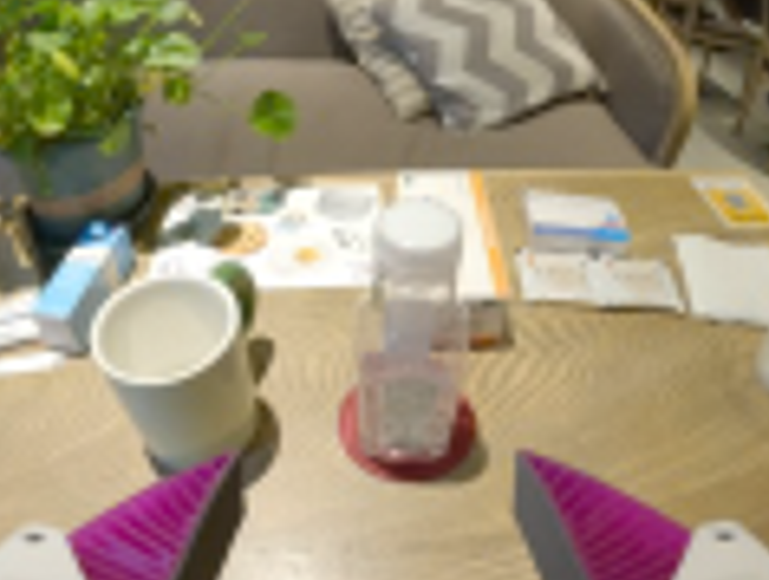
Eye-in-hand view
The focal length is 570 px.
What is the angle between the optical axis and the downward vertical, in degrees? 46
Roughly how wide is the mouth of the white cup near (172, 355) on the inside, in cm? 7.8
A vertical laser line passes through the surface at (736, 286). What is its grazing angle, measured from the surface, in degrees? 89
